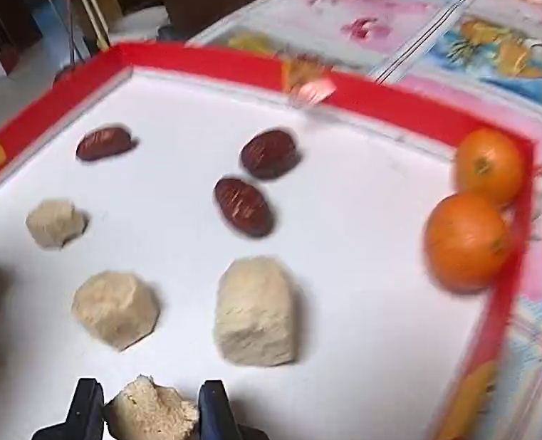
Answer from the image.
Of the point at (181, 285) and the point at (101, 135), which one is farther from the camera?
The point at (101, 135)

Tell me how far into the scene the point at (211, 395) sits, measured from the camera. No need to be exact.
10 centimeters

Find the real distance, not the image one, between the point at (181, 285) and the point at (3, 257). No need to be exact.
10 centimeters

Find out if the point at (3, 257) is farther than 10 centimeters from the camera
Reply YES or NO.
YES

